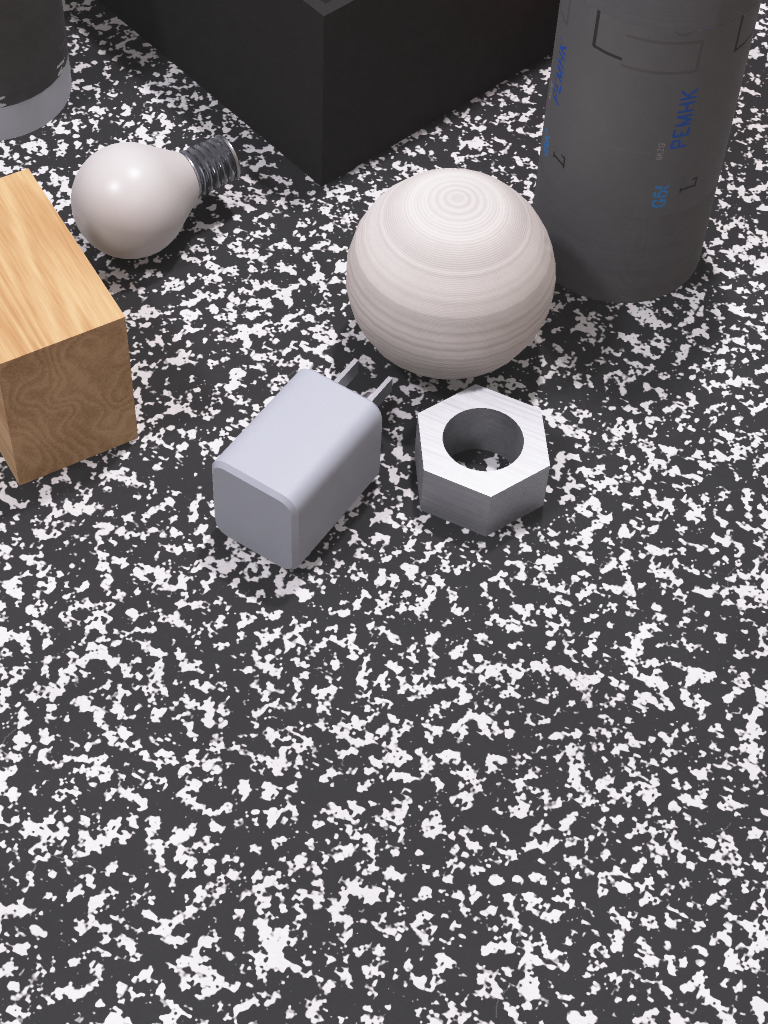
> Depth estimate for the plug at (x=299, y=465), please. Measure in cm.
55.6 cm.
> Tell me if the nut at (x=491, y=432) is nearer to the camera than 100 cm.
Yes.
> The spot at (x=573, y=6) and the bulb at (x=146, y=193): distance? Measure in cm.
15.2 cm.
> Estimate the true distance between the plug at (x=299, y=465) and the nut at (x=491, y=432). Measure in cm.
7.4 cm.
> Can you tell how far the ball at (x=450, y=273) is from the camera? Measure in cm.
57.4 cm.
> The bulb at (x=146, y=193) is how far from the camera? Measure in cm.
62.4 cm.
